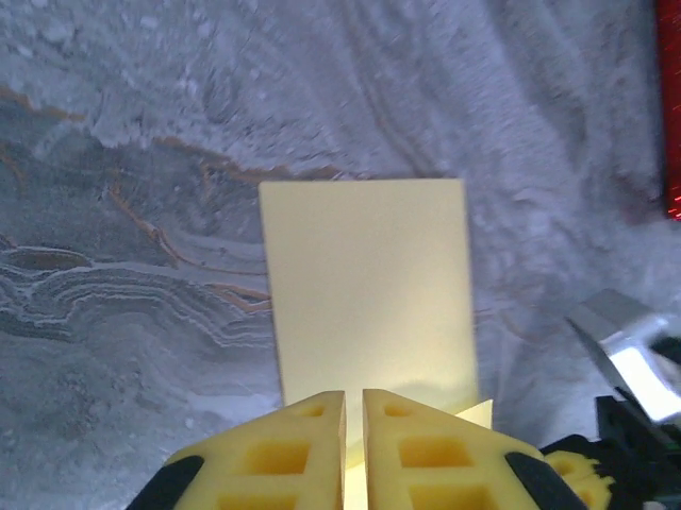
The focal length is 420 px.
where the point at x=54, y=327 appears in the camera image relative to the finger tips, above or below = above
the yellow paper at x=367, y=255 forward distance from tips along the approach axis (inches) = 3
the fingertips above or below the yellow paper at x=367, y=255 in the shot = below
